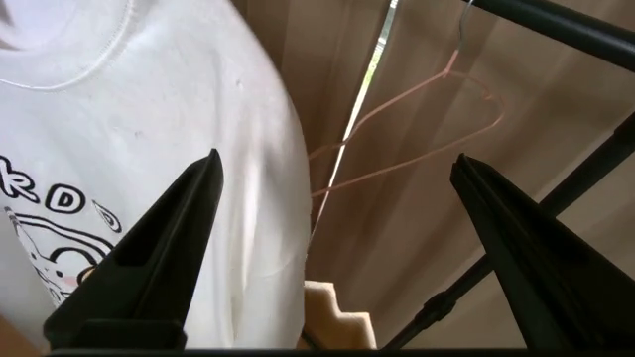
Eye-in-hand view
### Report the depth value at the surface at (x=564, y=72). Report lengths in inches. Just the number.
18.8

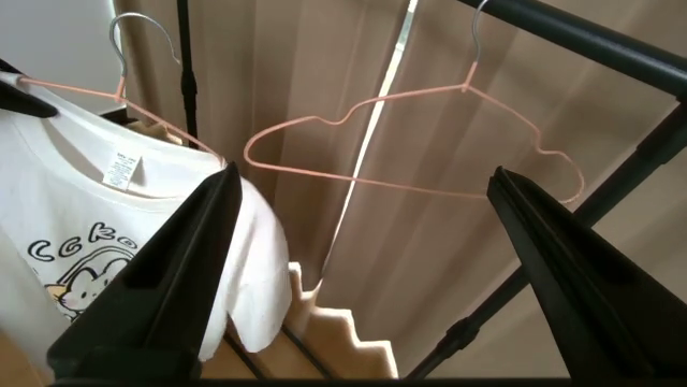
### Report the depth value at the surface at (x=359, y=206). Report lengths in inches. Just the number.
37.1

